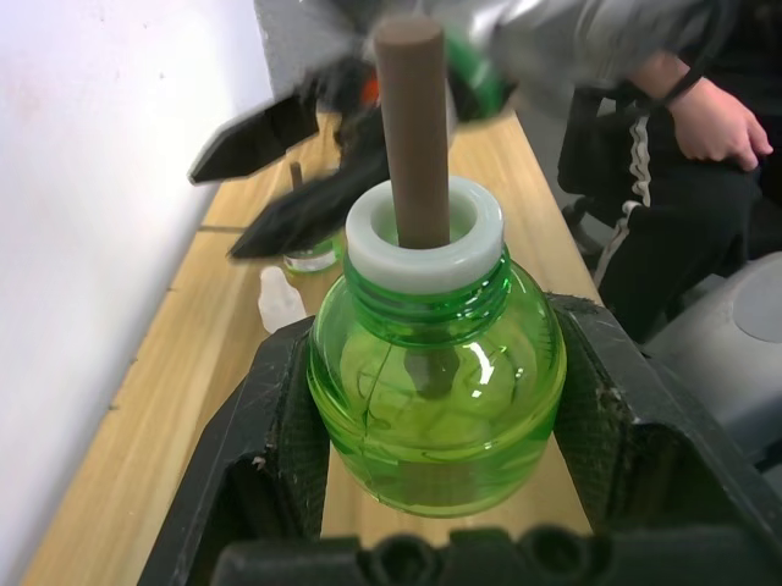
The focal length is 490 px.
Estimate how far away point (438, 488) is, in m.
0.077
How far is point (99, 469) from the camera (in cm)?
23.8
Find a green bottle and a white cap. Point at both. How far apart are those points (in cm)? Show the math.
Green bottle: pixel (435, 369), depth ≈ 7.1 cm
White cap: pixel (444, 269), depth ≈ 6.3 cm
Gap in the image plane ≈ 1.4 cm
Depth gap = 7.1 - 6.3 = 0.8 cm
Distance = √(gap in the image plane² + depth gap²) = √(1.4² + 0.8²) = 1.6 cm
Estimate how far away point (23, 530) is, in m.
0.248
